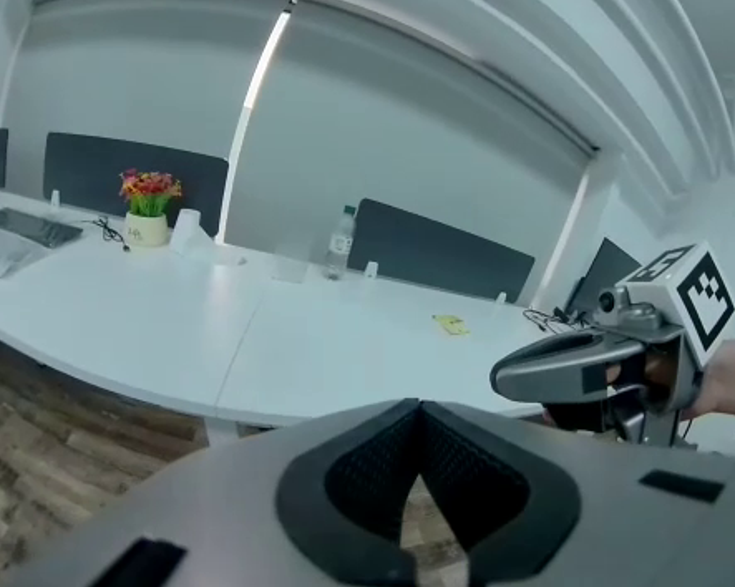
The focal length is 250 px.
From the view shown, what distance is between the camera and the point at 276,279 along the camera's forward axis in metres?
0.647

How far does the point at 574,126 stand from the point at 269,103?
1528 mm

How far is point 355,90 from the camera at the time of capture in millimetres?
837

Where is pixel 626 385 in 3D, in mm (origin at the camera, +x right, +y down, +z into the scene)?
(173, 68, 111)

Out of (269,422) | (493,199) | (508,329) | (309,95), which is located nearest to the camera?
(269,422)

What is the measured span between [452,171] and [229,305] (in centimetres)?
100.7

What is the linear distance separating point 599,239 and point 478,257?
2.974 ft

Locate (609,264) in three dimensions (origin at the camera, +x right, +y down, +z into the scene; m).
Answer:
(1.125, -0.128, 0.837)

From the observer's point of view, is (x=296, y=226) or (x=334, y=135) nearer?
(x=334, y=135)

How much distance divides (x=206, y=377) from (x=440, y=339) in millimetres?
480

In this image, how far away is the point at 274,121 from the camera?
861mm

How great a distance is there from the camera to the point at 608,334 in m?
0.138

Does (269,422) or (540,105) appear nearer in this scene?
(269,422)

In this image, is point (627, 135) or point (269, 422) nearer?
point (269, 422)

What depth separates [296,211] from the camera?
1.015 m

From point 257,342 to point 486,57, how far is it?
135.8 centimetres

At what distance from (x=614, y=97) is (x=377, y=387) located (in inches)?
66.44

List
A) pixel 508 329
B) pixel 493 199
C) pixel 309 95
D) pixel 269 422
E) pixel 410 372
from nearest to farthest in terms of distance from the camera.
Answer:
pixel 269 422, pixel 410 372, pixel 508 329, pixel 309 95, pixel 493 199

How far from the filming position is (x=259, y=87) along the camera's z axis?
79.5 cm

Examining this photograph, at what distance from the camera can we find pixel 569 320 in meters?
1.048

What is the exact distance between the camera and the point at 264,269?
68.0 cm

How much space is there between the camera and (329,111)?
866 millimetres

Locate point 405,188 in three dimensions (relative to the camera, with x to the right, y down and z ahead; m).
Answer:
(0.154, -0.456, 1.018)
